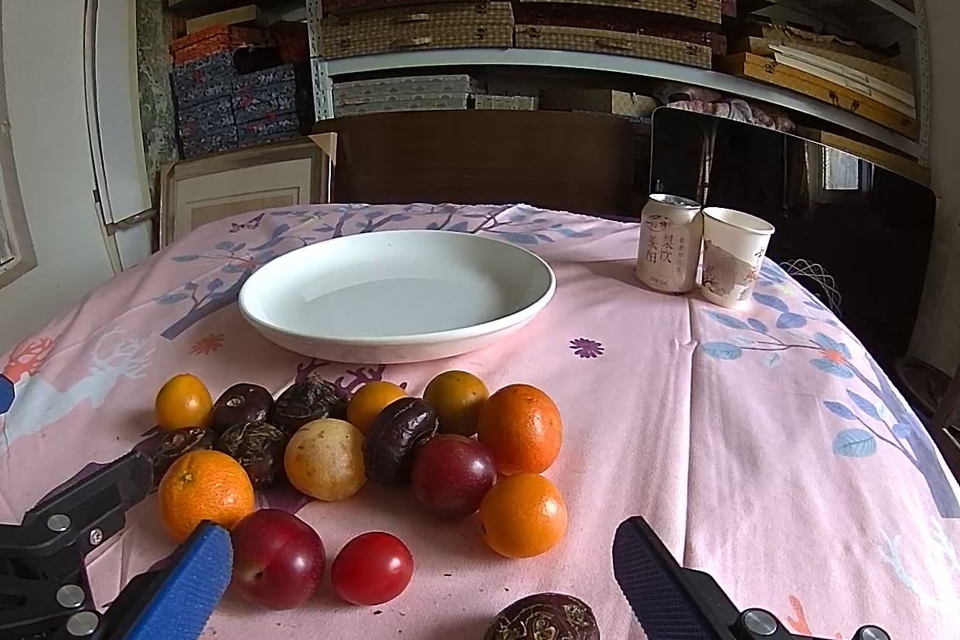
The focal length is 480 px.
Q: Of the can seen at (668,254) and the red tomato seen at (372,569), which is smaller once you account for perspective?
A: the red tomato
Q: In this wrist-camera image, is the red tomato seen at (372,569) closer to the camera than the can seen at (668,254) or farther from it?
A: closer
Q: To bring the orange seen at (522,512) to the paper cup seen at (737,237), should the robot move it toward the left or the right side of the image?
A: right
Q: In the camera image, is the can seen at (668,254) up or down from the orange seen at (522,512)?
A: up
